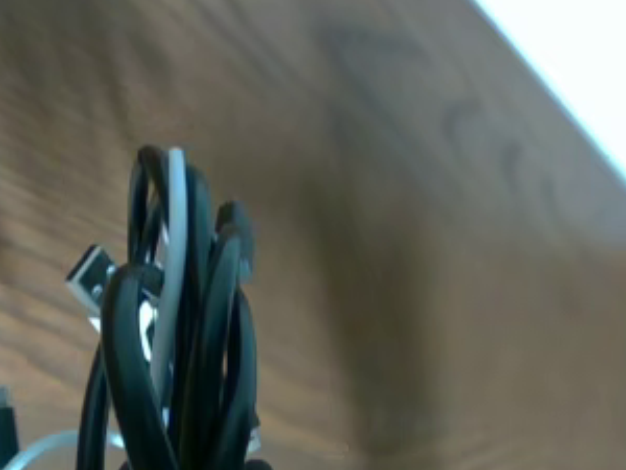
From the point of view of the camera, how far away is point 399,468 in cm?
51.8

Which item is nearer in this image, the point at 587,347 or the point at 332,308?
the point at 332,308

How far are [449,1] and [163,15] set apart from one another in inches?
9.82

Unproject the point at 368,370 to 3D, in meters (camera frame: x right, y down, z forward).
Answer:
(0.036, 0.093, 0.476)

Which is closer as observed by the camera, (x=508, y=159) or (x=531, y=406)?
(x=508, y=159)

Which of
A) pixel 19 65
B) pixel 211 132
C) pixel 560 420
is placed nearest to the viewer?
pixel 19 65

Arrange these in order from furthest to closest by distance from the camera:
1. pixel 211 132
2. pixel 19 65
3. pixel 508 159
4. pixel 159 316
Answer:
pixel 508 159 > pixel 211 132 > pixel 19 65 > pixel 159 316

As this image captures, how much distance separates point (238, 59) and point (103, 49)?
8.3 centimetres

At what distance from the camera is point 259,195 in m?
0.387

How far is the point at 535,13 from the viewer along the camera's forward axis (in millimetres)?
530

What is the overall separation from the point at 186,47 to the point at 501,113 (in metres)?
0.313

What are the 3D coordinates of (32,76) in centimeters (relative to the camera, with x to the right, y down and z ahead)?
(-12.2, -6.9, 28.1)

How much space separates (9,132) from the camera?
275 mm

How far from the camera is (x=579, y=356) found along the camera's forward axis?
734 mm

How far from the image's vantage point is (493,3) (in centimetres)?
53.0

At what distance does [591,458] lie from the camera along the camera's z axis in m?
0.785

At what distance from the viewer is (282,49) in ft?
1.277

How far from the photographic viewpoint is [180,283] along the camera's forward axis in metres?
0.099

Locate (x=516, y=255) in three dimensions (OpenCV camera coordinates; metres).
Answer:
(0.169, 0.018, 0.613)

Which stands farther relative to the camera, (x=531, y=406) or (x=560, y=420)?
(x=560, y=420)

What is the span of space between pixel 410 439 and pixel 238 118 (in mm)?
289

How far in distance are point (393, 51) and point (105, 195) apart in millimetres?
234

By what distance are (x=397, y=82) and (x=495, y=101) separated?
0.418 feet
